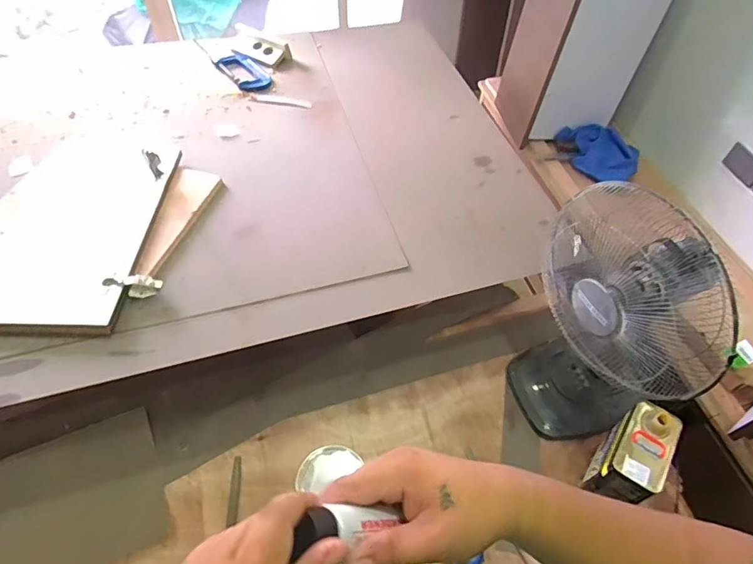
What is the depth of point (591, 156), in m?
1.560
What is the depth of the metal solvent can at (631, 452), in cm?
94.7
